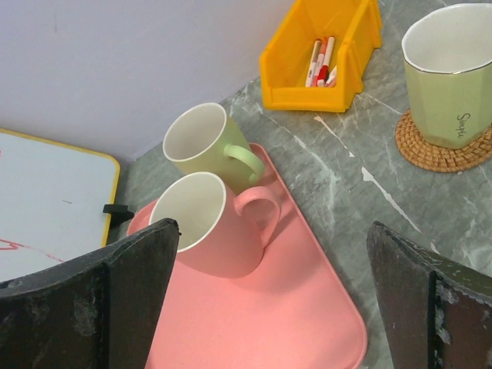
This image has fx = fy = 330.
Input: Would the horizontal pixel coordinate of the centre be smaller than that of the woven coaster at (440,159)?
Output: Yes
Input: Would shoving the woven coaster at (440,159) leftward bring it closer to the middle of the picture?
Output: Yes
